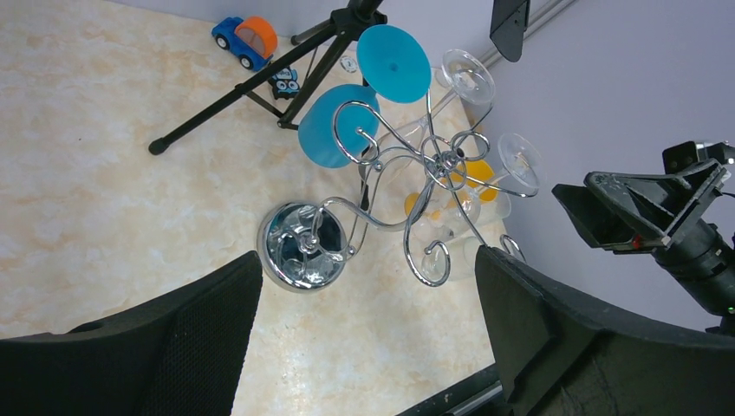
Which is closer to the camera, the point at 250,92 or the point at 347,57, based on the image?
the point at 250,92

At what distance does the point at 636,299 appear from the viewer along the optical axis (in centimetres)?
75.9

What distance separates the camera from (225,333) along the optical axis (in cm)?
10.8

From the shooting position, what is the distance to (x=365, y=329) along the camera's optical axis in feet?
1.999

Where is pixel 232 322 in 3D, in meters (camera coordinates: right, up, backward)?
(-0.043, -0.035, -0.114)

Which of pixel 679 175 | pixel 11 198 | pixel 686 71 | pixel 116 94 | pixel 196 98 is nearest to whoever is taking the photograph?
pixel 679 175

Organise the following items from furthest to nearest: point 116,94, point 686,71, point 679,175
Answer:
point 686,71, point 116,94, point 679,175

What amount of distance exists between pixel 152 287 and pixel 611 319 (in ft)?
1.679

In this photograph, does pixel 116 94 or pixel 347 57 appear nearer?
pixel 116 94

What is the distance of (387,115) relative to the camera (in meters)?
0.807

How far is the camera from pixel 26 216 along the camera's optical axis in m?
0.419

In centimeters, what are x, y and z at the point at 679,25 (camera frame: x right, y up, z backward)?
(55.1, 32.8, -66.7)

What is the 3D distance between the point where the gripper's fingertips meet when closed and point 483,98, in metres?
0.302

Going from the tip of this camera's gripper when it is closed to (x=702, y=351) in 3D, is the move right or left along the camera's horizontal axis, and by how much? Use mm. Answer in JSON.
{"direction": "right", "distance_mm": 43}

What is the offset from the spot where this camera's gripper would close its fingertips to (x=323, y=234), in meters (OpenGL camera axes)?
(-0.080, -0.023, -0.454)

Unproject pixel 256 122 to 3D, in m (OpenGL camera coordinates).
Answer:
(-0.195, 0.143, -0.624)

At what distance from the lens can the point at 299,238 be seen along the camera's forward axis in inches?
22.66

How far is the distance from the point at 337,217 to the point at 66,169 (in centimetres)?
37.7

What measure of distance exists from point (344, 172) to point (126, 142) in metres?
0.339

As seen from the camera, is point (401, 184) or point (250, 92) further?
point (401, 184)

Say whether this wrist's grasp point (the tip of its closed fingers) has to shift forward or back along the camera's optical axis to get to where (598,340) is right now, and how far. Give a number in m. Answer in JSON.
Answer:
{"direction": "back", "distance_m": 0.080}

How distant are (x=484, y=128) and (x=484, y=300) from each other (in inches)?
37.76

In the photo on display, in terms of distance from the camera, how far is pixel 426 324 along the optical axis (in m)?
0.682

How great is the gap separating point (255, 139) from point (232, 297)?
537 mm

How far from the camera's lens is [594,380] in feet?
0.233

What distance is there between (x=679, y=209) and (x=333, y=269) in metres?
0.440

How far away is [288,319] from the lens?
546 mm
